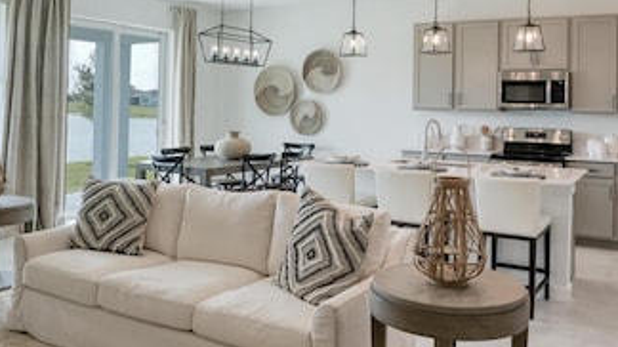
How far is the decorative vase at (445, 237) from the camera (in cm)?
222.5
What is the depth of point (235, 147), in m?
6.035
